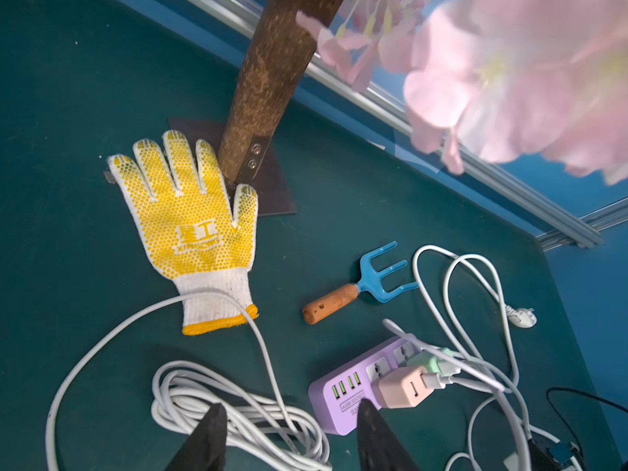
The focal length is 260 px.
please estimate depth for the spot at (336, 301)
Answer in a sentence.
From where the picture was taken, the spot at (336, 301) is about 31.5 centimeters away.
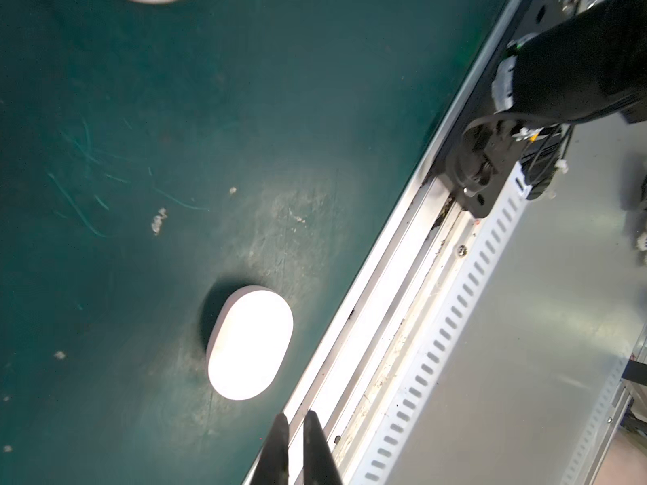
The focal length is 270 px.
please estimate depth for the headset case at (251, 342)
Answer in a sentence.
From where the picture was taken, the headset case at (251, 342) is about 15.1 centimeters away.
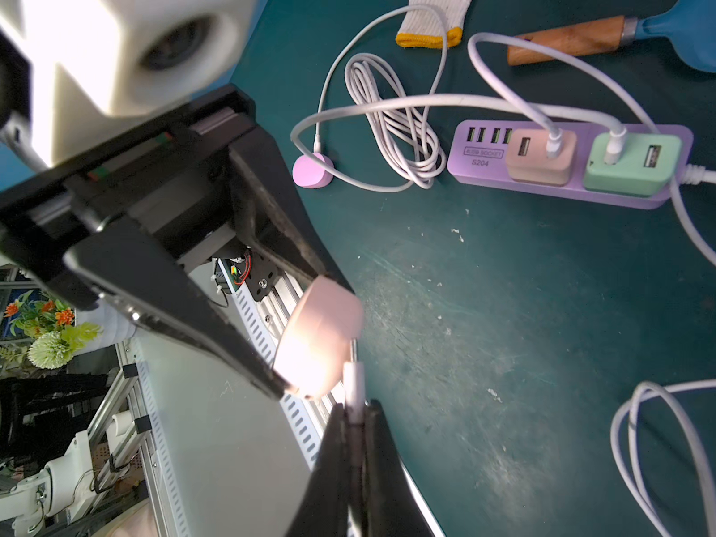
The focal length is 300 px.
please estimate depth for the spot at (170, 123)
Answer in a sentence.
From where the picture was taken, the spot at (170, 123) is about 11.0 centimeters away.
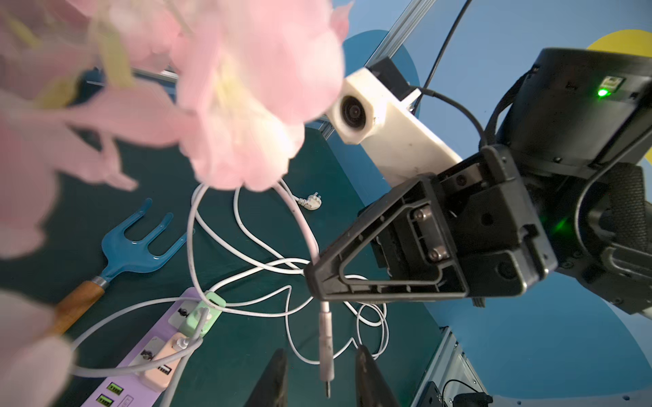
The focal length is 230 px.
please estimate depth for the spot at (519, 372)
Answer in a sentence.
From where the picture was taken, the spot at (519, 372) is about 54.7 centimeters away.
